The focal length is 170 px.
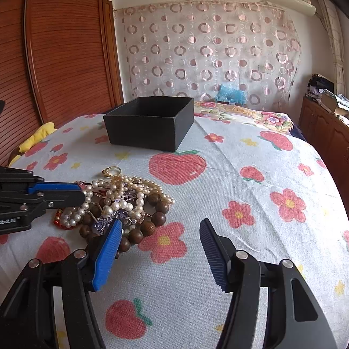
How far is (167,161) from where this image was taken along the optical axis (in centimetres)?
23.6

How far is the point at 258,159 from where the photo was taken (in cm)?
23.6

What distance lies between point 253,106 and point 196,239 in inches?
83.45

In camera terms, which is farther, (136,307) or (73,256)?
(136,307)

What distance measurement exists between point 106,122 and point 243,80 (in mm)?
2018

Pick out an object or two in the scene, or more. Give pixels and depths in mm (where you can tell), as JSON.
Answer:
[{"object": "yellow cloth", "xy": [35, 136], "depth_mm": 499}, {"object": "pearl necklace", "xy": [123, 205]}, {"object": "brown wooden bead bracelet", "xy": [158, 206]}, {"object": "ribbed wooden wardrobe", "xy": [27, 67]}, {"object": "open black box", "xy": [145, 132], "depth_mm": 244}, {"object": "gold ring", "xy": [111, 170]}]

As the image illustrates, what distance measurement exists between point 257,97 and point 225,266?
2.162m

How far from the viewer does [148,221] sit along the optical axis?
146 millimetres

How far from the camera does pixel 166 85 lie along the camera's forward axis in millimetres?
1976

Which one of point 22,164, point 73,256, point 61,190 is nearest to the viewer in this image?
point 73,256

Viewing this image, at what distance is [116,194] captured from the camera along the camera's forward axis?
14.7 centimetres

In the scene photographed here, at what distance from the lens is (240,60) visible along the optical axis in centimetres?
152.0

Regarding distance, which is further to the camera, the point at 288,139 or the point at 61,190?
the point at 288,139

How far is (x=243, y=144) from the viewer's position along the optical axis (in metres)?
0.270

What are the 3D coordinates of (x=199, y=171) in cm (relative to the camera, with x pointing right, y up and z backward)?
(3.3, 0.4, -21.6)

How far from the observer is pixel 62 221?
14.4 centimetres

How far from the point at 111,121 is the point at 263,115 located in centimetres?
128.7

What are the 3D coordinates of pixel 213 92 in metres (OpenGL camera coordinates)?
(0.515, 1.035, -1.888)
